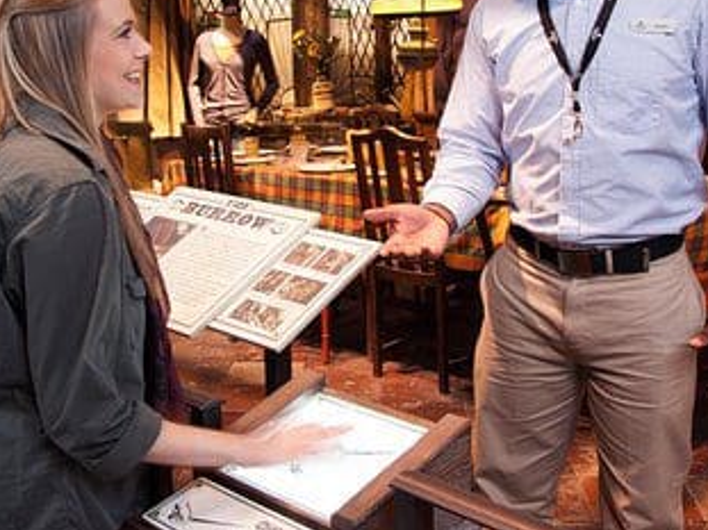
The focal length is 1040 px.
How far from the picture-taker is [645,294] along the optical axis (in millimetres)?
2160

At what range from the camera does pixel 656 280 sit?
85.3 inches

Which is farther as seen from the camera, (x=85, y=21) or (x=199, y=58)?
(x=199, y=58)

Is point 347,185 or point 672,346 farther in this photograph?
point 347,185

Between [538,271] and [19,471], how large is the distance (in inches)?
47.2

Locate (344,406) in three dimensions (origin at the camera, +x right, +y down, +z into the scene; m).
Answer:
(-0.01, 0.23, 1.71)

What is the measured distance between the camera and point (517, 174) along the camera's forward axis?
233 cm

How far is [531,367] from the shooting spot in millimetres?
2336

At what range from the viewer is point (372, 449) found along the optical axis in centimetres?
158

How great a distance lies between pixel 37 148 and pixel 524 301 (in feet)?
4.01

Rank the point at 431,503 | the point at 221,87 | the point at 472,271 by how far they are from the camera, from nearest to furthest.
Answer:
the point at 431,503 < the point at 472,271 < the point at 221,87

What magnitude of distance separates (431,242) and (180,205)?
716 mm

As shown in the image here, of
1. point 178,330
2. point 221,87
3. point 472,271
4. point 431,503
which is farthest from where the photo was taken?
point 221,87

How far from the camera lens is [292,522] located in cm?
150

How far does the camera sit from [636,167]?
7.01 ft

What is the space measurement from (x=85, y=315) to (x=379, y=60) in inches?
368

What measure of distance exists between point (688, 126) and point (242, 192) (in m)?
3.56

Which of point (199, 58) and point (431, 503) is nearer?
point (431, 503)

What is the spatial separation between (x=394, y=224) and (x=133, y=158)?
7.73 metres

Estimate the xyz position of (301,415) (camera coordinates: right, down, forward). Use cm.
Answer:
(-8, 24, 170)

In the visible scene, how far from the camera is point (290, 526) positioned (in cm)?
149

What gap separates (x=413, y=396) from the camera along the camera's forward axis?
4.71m

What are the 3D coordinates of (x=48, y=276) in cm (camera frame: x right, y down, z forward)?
(-40, 1, 137)
